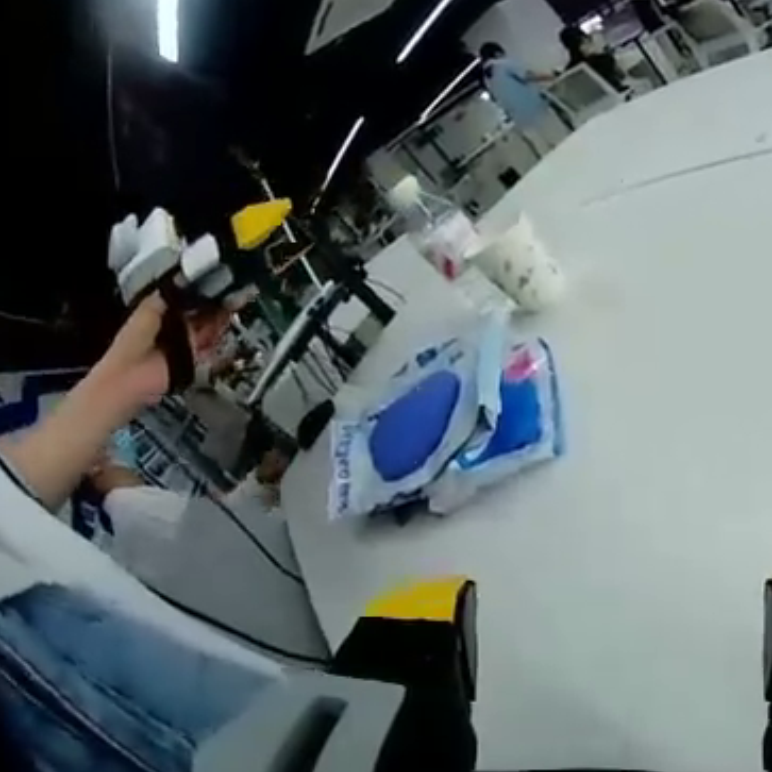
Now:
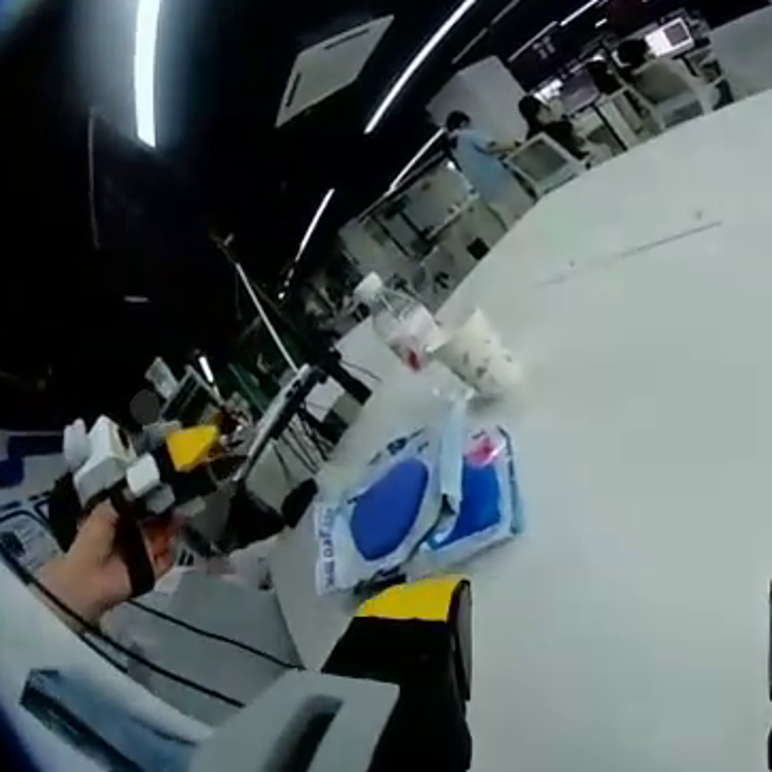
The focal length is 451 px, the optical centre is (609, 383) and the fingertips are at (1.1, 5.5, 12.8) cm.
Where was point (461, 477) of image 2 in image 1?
[499, 390]
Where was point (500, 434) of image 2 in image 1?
[542, 348]
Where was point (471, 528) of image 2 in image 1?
[507, 446]
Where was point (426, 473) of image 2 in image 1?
[458, 386]
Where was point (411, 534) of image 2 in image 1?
[439, 451]
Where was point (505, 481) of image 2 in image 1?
[546, 397]
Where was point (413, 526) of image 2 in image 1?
[442, 442]
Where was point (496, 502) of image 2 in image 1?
[536, 419]
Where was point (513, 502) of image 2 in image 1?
[555, 420]
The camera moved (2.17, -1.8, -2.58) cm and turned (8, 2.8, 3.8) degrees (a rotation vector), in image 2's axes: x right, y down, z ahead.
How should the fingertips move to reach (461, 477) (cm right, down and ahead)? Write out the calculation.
Same point in image 1: (499, 390)
Lens distortion: too large to triangulate
Estimated depth: about 29.9 cm
Right of the camera: about -10.3 cm
Down from the camera: about 6.7 cm
From the fingertips = (right, down, depth) - fingertips = (-10.3, 6.7, 29.9) - (1.1, 5.5, 12.8) = (-11.4, 1.2, 17.1) cm
Between the fingers? no
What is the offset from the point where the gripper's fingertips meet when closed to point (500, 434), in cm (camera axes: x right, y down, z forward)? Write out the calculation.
Same point in image 1: (542, 348)
Lens distortion: too large to triangulate
Estimated depth: about 37.4 cm
Right of the camera: about -9.2 cm
Down from the camera: about 4.4 cm
From the fingertips = (right, down, depth) - fingertips = (-9.2, 4.4, 37.4) - (1.1, 5.5, 12.8) = (-10.3, -1.1, 24.6) cm
Between the fingers? no
